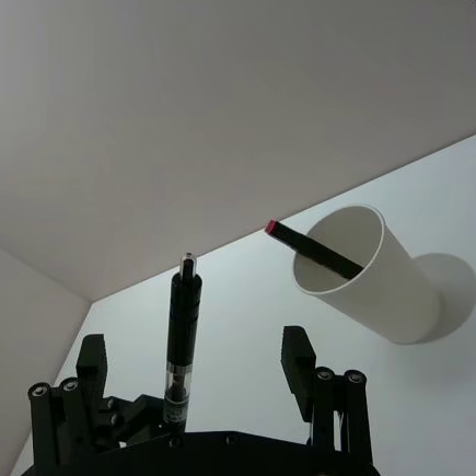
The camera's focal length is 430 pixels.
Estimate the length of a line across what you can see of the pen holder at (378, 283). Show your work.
True span ≈ 12.7 cm
Edges: (309, 233), (440, 307)
Span in pixels = sqrt((440 - 309)^2 + (307 - 233)^2) = 150 px
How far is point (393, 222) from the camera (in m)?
0.483
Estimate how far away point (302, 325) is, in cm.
49.7
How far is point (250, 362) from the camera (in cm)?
53.1
